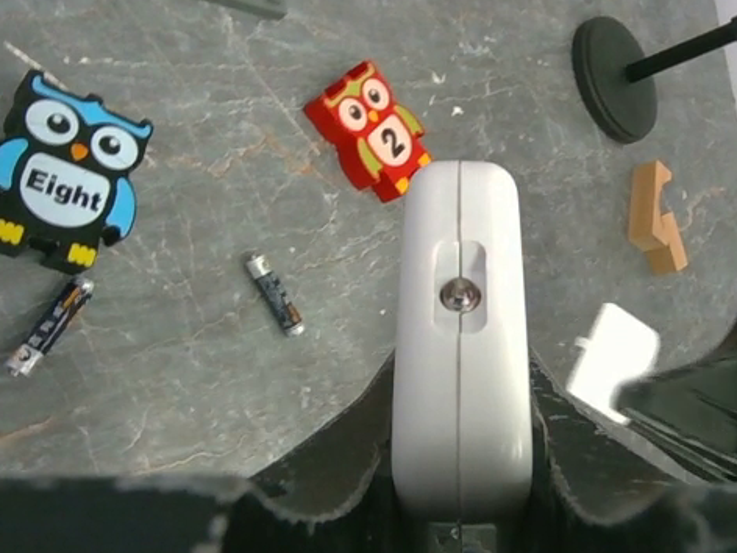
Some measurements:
Range to the point at x=419, y=436 in inches?
Answer:
Roughly 3.1 inches.
Does the point at x=445, y=394 appear deeper in the image than the point at x=364, y=285?
Answer:
No.
Does the point at x=334, y=233 appear deeper in the image than the point at x=52, y=177?
Answer:
Yes.
Camera distance of the point at x=480, y=171 in inches?
Answer:
Roughly 3.8 inches.
Compute the depth of the point at x=69, y=405 in camera coordinates. I need it in inches.
Answer:
Roughly 11.0 inches.
The point at x=364, y=285 to the point at x=69, y=405, how far in inches?
Answer:
Roughly 6.1 inches.
